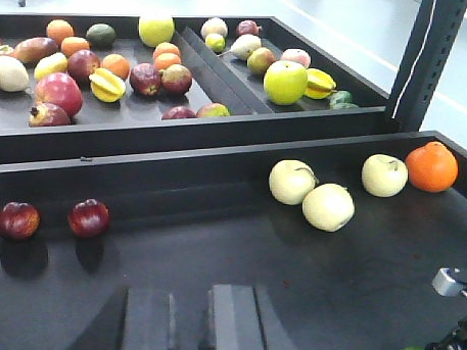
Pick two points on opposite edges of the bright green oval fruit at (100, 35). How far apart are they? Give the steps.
Physical span ≈ 8.4 cm
Endpoints: (86, 35), (115, 35)
Span in pixels = 115 - 86 = 29 px
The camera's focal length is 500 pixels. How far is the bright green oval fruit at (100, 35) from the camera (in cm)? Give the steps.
Distance from the camera = focal length · physical span / span in pixels = 500 · 8.4 / 29 = 144.8 cm
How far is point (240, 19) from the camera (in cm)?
164.0
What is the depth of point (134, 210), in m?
0.86
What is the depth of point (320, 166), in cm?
100.1
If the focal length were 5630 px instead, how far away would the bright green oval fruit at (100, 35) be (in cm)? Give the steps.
Distance from the camera = focal length · physical span / span in pixels = 5630 · 8.4 / 29 = 1630.8 cm
